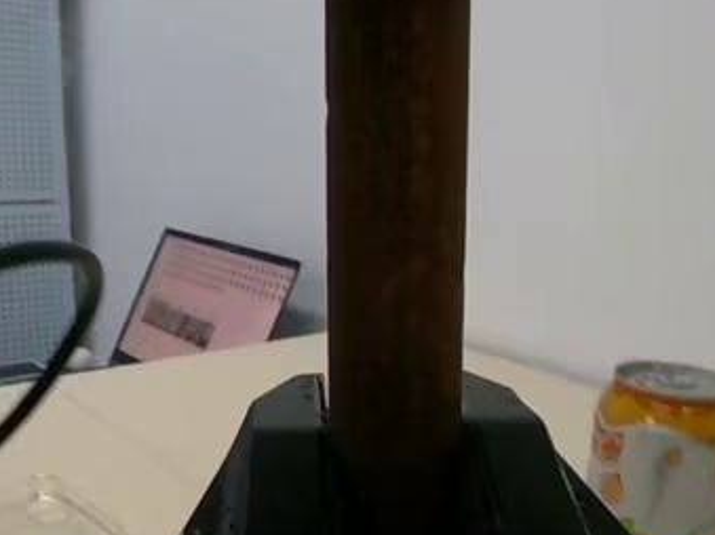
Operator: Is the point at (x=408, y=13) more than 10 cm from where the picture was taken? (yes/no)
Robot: no
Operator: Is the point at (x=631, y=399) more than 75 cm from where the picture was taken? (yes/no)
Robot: no
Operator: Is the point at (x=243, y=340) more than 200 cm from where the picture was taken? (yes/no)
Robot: no
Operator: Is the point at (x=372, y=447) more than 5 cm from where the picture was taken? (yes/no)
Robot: yes
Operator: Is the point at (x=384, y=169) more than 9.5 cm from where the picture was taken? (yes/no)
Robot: no
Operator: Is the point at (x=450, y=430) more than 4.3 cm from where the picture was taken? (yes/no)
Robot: yes
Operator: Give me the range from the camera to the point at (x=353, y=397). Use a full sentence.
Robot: The distance from the camera to the point at (x=353, y=397) is 7.2 cm.
